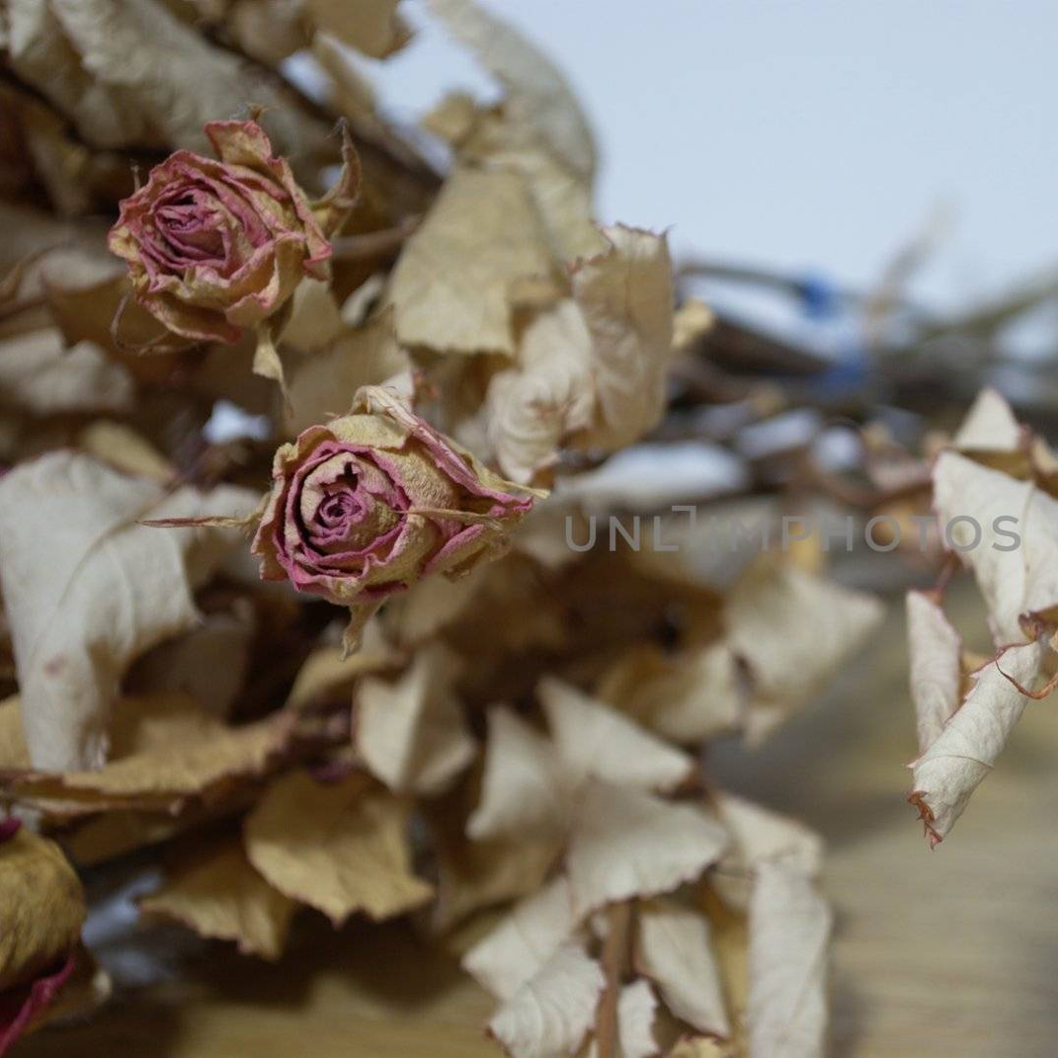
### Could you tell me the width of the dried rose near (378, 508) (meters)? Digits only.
0.032

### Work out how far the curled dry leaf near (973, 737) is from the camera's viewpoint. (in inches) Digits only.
8.9

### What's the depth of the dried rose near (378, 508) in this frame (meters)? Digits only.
0.223

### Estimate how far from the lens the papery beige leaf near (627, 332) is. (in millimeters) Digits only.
277

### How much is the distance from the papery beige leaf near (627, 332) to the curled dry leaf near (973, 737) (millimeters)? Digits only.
87

